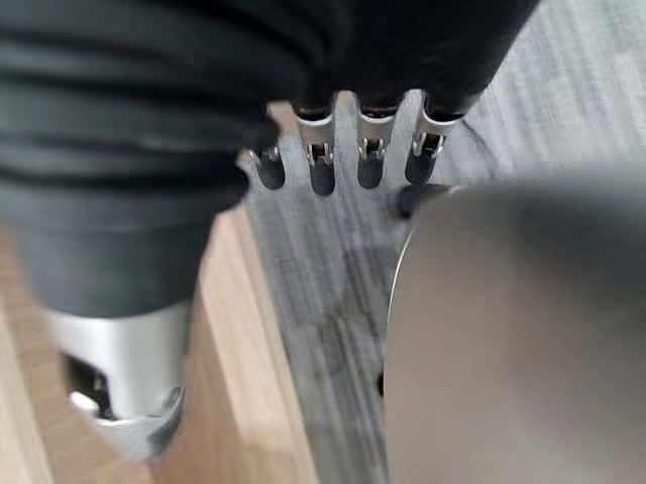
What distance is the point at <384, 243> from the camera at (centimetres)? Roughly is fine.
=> 61
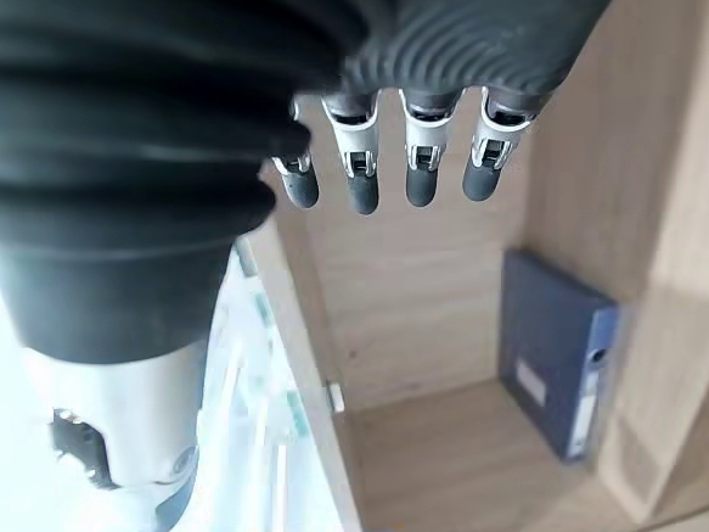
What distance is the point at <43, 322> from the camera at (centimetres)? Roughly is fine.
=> 7
